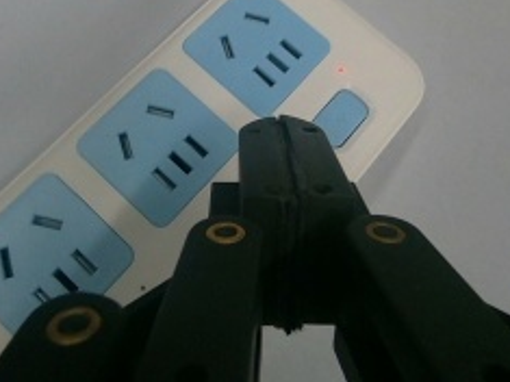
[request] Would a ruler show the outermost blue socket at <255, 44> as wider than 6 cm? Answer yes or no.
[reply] no
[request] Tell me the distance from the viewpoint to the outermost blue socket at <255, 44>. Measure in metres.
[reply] 0.144
